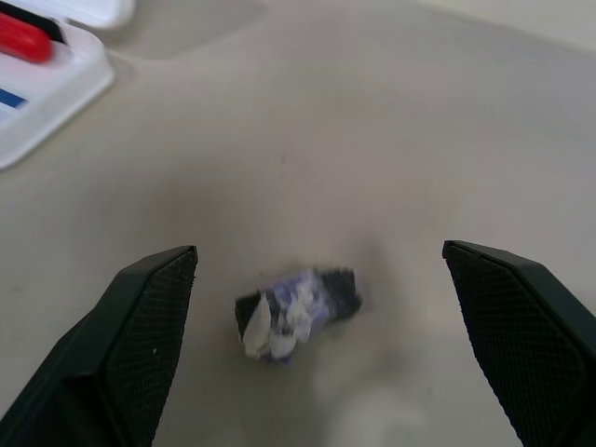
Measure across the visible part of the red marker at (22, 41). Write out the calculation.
Physical span ≈ 1.8 cm
Edge pixels: (17, 57), (29, 24)
Apparent span = √((29 − 17)² + (57 − 24)²) = 35 px
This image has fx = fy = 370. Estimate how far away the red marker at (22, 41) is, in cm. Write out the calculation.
Depth = focal length × physical span / apparent span = 370 × 1.8 / 35 = 19.0 cm
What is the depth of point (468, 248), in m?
0.090
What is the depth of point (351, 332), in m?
0.126
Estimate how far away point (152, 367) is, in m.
0.070
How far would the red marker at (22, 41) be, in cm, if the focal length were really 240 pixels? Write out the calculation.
Depth = focal length × physical span / apparent span = 240 × 1.8 / 35 = 12.3 cm
